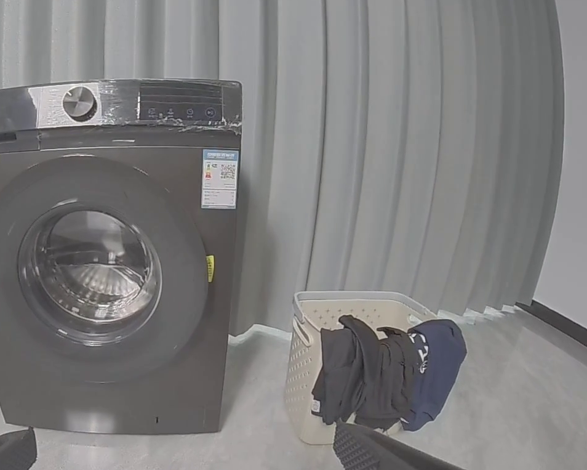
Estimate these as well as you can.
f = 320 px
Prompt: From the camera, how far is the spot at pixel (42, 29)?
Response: 76.5 cm

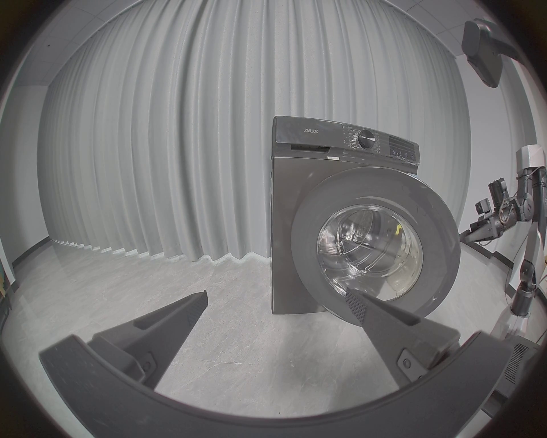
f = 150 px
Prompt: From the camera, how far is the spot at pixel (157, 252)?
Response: 105.2 cm

